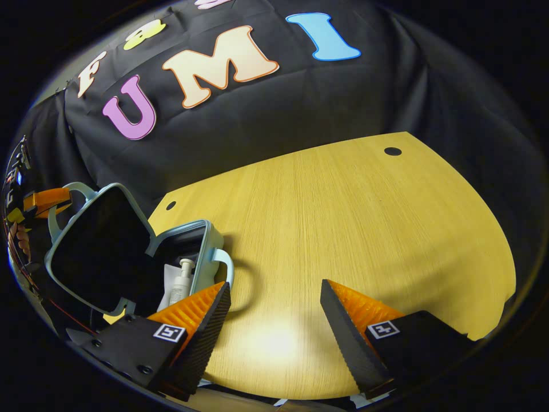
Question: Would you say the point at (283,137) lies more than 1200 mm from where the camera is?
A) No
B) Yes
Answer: A

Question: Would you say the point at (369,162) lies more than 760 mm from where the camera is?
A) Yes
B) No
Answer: B

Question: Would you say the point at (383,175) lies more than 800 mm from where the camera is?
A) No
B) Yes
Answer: A

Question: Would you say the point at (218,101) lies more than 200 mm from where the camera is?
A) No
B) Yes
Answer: B

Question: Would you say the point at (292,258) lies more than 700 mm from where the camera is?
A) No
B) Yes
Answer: A

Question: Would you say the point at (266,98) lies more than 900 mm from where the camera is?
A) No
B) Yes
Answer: A

